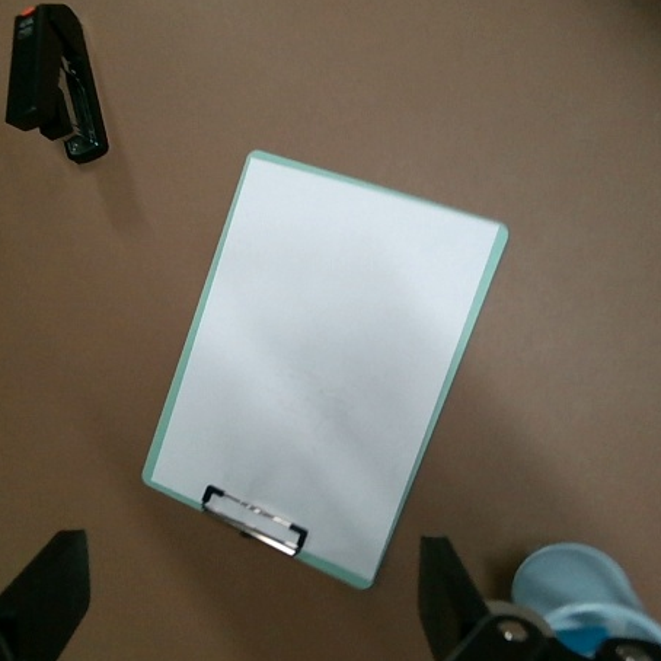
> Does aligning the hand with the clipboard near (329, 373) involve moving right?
yes
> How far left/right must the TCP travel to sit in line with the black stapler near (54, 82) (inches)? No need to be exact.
7 inches left
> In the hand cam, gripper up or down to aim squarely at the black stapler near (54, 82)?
up
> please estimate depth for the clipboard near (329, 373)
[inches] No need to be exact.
about 18 inches
